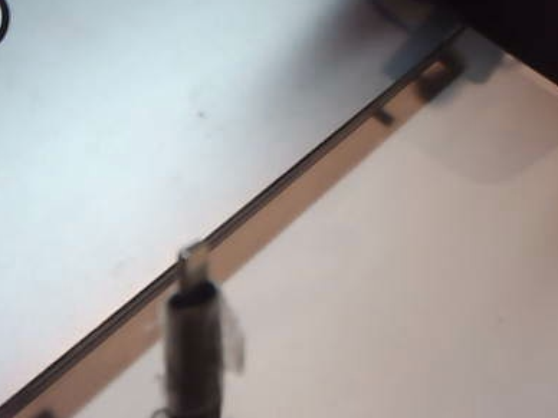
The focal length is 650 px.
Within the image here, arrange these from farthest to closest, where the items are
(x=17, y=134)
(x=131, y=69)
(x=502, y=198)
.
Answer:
(x=502, y=198) → (x=131, y=69) → (x=17, y=134)

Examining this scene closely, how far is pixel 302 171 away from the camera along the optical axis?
0.234 metres

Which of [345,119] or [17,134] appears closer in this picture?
[17,134]

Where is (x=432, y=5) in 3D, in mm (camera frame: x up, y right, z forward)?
(84, 63, 268)

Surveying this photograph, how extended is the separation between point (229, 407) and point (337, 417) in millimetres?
33

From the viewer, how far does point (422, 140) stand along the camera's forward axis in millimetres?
257

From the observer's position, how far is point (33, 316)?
17.3cm

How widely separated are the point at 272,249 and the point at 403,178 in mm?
61

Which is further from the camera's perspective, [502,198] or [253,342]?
[502,198]

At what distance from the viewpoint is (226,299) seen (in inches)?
8.19

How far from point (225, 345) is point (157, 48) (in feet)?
0.340

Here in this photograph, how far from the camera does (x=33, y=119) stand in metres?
0.200

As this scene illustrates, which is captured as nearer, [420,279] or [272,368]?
[272,368]

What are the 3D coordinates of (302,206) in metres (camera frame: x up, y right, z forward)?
(0.001, 0.008, 0.231)

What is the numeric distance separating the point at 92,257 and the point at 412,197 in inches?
4.69

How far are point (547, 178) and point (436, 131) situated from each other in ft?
0.156

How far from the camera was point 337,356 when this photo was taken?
208 mm

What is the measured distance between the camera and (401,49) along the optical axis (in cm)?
25.2

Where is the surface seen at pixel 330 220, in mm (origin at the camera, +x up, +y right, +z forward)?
(-4, 18, 230)

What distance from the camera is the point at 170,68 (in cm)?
22.1

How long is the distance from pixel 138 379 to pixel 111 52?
0.354 ft

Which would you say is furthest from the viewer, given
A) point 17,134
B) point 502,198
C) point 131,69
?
point 502,198

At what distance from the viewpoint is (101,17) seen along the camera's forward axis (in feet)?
0.734
